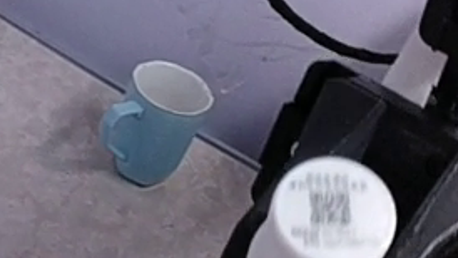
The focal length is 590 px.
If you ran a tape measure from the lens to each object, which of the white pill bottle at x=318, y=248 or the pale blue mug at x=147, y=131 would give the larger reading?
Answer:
The pale blue mug
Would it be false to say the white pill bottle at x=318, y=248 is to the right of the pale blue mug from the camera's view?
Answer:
No
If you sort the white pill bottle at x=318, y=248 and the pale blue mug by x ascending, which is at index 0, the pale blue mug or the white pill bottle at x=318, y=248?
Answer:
The pale blue mug
